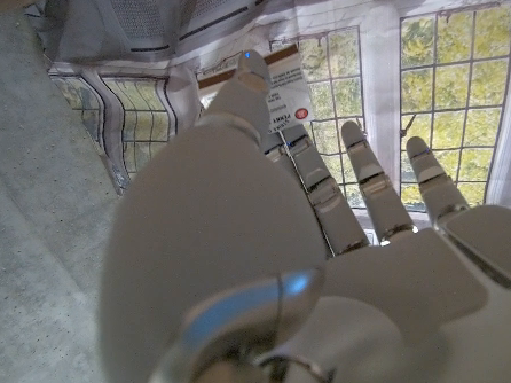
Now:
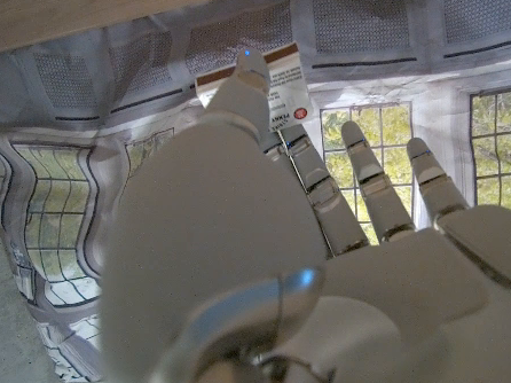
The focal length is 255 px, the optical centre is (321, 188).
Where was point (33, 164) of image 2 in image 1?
[120, 96]
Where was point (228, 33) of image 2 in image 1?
out of view
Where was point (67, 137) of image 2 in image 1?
[143, 68]
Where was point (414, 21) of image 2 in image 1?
out of view
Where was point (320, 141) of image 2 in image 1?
[397, 58]
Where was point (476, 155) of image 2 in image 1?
out of view
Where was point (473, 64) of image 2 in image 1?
out of view
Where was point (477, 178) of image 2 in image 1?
out of view
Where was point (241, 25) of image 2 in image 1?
out of view
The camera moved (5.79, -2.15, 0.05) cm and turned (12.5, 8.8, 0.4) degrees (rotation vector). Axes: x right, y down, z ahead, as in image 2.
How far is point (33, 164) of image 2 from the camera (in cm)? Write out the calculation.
In image 1: (120, 96)
Lens distortion: small, but non-square pixels can throw off triangulation
Estimated depth ≈ 57.6 cm
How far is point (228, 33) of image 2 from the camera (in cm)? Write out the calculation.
In image 1: out of view, so can't triangulate
Estimated depth ≈ 45.9 cm
